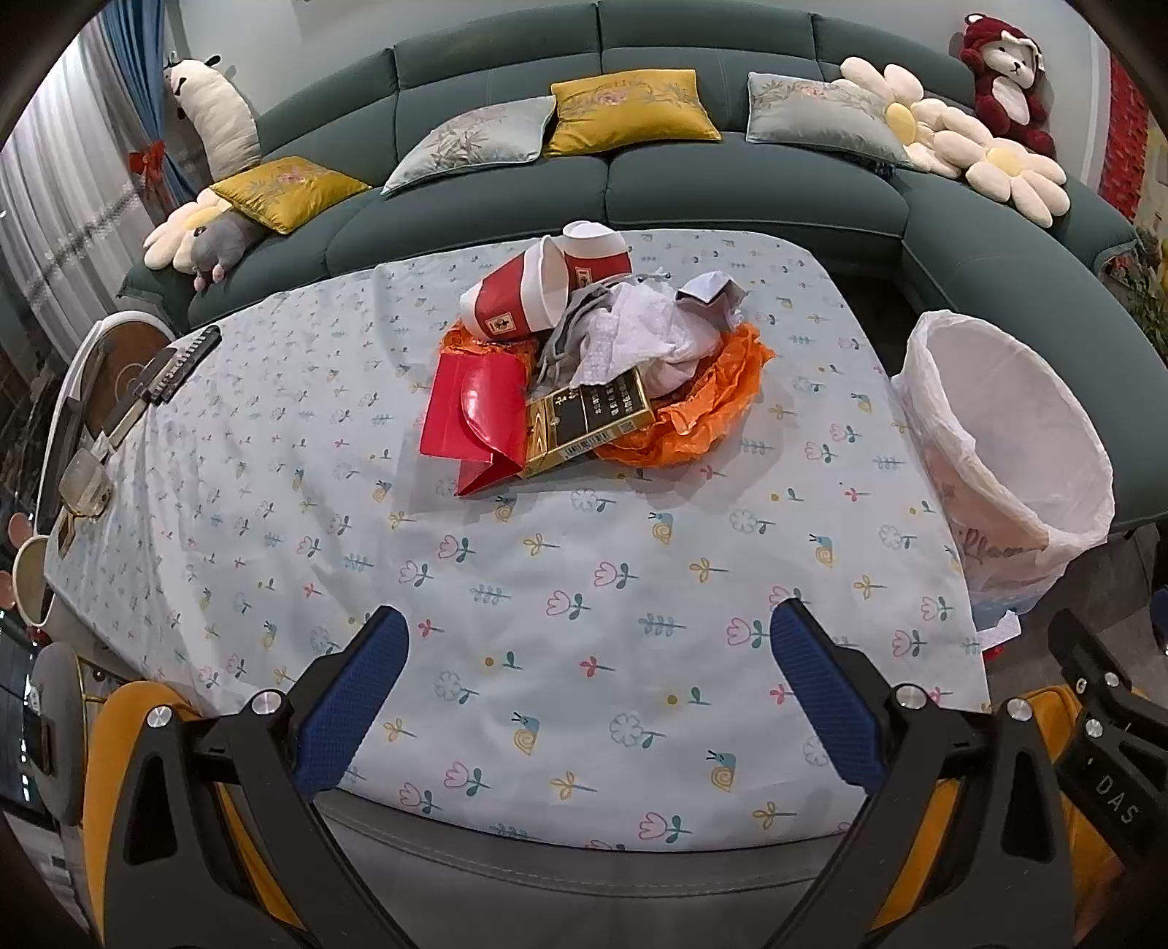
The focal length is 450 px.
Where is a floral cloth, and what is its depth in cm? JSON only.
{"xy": [590, 687], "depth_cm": 20.7}
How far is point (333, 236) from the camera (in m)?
0.916
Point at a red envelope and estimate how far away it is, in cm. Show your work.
Pixel: (476, 417)
Edges: (424, 423), (526, 424)
Apparent span = √((526 − 424)² + (424 − 423)²) = 102 px
Physical span ≈ 6.5 cm
Depth = focal length × physical span / apparent span = 450 × 6.5 / 102 = 28.7 cm
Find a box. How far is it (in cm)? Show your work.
Pixel: (569, 423)
Edges: (527, 440), (643, 390)
Apparent span = √((643 − 527)² + (440 − 390)²) = 126 px
Physical span ≈ 8.1 cm
Depth = focal length × physical span / apparent span = 450 × 8.1 / 126 = 28.9 cm
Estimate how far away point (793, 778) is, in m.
0.161
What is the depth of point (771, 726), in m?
0.180
